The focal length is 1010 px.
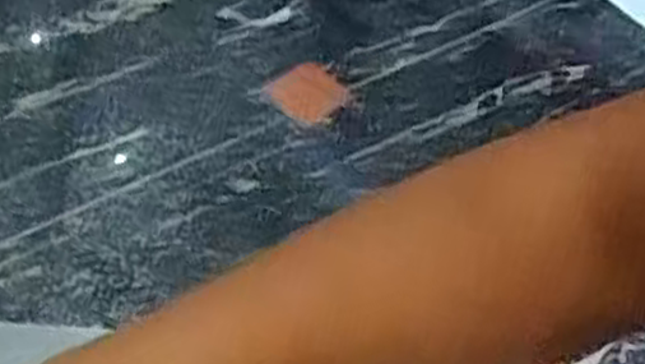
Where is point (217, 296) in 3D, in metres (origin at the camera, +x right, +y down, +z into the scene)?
(-0.040, 0.043, 0.381)

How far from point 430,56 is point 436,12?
2.67 inches

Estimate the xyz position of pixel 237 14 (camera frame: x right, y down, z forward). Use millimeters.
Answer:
(-86, -170, 1036)

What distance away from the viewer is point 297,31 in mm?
1011

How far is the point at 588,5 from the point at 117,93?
476 mm

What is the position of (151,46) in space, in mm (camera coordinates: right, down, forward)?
(-170, -134, 1008)

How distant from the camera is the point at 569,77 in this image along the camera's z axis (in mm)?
961

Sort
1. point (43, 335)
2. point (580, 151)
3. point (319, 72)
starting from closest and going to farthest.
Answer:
point (580, 151)
point (43, 335)
point (319, 72)

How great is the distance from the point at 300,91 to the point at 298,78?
1.5cm

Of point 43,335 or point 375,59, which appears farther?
point 375,59

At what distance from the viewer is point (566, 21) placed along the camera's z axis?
3.329ft

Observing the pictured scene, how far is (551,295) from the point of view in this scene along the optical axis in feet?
1.161

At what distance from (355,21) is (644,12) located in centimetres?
29.0

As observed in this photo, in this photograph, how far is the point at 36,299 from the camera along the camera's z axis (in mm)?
812

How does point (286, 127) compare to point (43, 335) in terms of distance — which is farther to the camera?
point (286, 127)

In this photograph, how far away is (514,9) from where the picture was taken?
1.023 meters

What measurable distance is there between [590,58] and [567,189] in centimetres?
66.5

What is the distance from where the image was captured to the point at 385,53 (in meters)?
0.994

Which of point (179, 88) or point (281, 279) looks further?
point (179, 88)

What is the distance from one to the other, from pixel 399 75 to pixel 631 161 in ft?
2.097

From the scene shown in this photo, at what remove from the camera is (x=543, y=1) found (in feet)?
3.371

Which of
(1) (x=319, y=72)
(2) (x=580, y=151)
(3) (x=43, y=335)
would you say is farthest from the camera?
(1) (x=319, y=72)

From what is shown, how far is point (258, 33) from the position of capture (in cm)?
101.8
